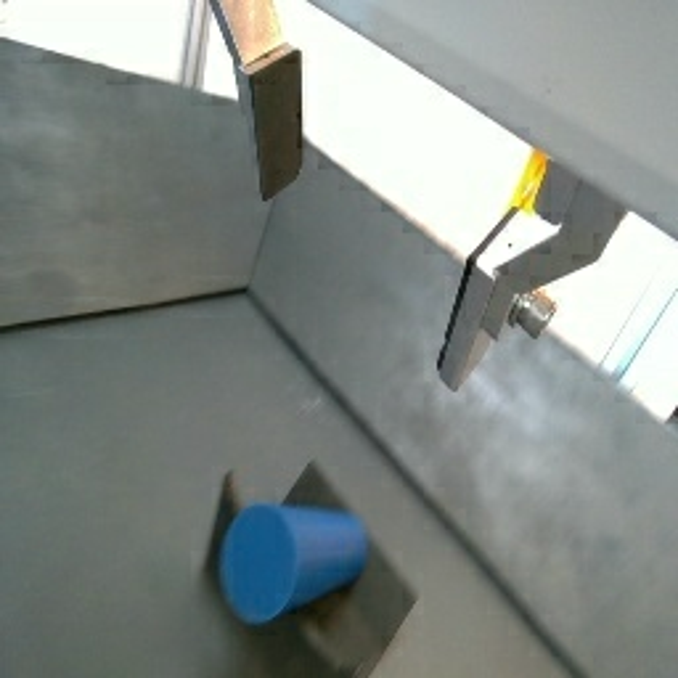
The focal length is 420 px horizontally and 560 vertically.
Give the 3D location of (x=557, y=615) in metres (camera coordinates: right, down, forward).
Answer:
(0.208, 0.188, 0.377)

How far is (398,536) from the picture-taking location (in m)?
0.396

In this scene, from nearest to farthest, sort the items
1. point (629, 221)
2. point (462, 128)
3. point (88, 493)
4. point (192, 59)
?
1. point (88, 493)
2. point (629, 221)
3. point (462, 128)
4. point (192, 59)

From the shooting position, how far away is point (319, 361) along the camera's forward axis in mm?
519

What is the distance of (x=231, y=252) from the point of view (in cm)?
56.7

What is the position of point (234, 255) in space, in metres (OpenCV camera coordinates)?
(-0.133, -0.089, 0.570)

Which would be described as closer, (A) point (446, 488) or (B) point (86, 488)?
(B) point (86, 488)

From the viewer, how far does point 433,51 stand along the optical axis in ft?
0.259

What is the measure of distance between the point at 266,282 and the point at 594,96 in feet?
1.752

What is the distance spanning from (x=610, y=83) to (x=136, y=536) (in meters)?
0.332

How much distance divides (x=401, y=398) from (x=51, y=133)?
422mm

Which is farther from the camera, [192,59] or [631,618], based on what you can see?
[192,59]

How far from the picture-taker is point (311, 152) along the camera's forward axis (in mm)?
647

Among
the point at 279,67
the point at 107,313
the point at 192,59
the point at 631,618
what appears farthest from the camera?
the point at 192,59

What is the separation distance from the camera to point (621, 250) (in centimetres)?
49.5

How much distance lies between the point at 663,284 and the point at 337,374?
0.376 meters

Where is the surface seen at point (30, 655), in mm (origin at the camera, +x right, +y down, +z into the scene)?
(-171, 134, 234)

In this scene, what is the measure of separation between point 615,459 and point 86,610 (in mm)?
465

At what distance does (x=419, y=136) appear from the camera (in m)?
0.623

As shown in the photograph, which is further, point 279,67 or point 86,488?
point 86,488

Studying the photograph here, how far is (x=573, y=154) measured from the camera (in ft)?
0.225

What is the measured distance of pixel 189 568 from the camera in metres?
0.301

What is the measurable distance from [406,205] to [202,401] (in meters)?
0.385
